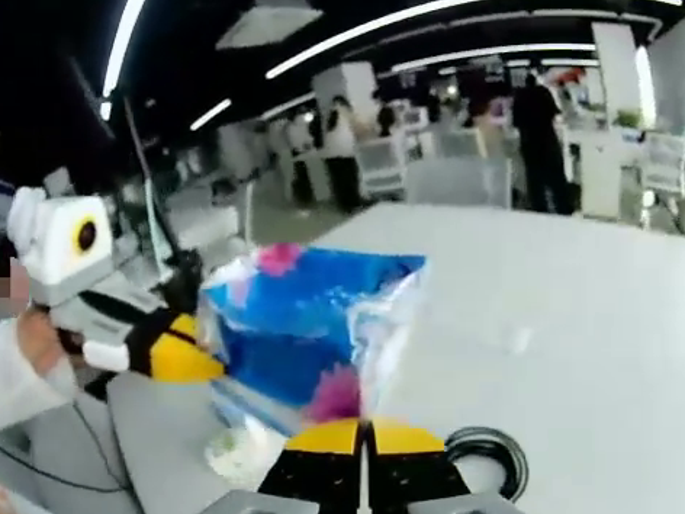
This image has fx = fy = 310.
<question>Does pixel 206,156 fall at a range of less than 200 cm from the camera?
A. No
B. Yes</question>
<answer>A. No</answer>
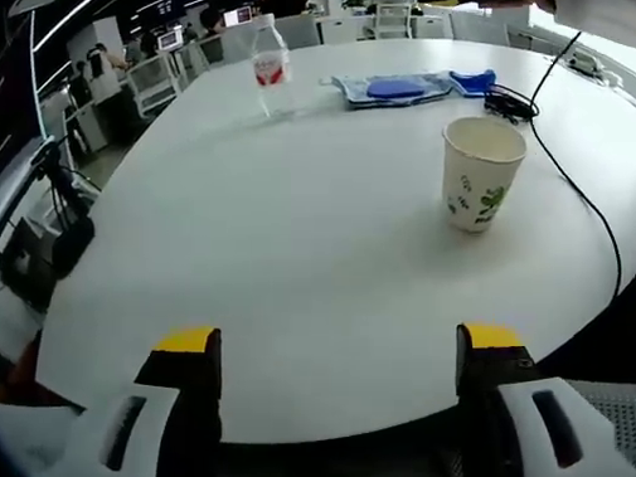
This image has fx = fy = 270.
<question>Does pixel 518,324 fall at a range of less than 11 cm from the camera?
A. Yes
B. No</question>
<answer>B. No</answer>
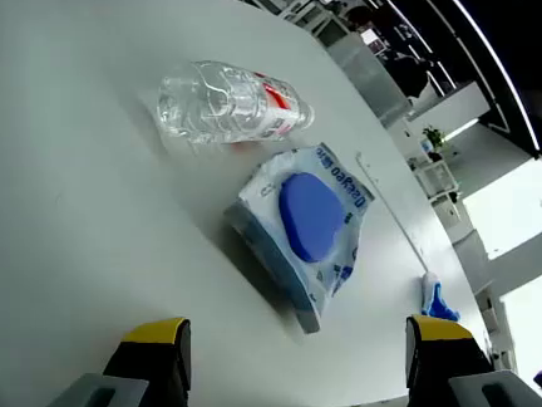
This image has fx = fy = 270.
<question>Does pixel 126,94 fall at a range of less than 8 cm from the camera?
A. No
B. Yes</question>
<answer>A. No</answer>
